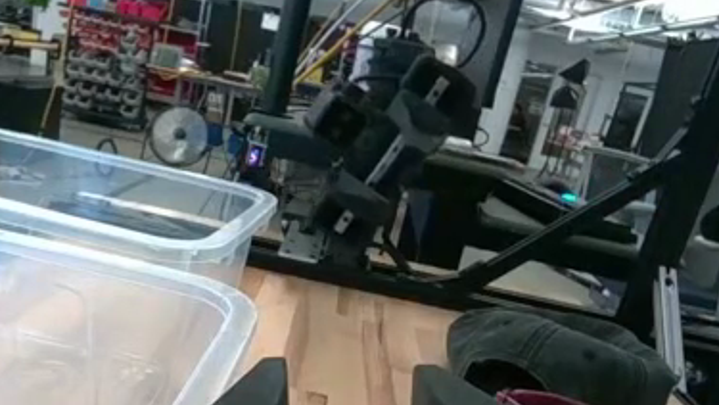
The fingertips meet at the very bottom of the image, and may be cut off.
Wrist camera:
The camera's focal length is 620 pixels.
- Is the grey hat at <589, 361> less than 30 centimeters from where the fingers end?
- no
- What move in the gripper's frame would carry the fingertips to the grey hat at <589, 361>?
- 19.2 centimeters to the right, 14.8 centimeters down, 29.8 centimeters forward
